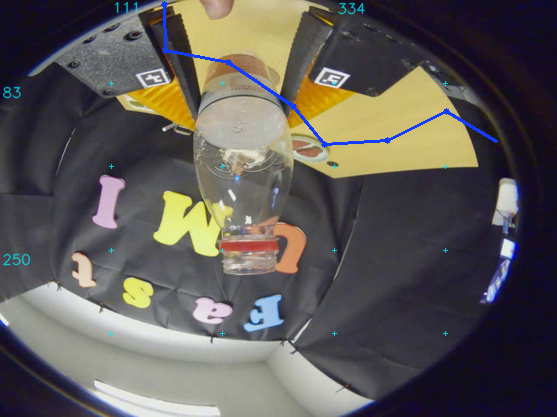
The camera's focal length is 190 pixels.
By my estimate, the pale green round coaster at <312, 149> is 29.7 inches from the camera.
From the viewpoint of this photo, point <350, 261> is 46.2 inches away.
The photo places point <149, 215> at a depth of 29.7 inches.
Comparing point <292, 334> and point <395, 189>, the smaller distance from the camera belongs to point <395, 189>.
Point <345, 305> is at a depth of 42.7 inches.
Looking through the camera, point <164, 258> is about 32.3 inches away.
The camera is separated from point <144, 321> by 31.9 inches.
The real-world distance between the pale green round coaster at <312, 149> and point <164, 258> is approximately 36.5 inches.
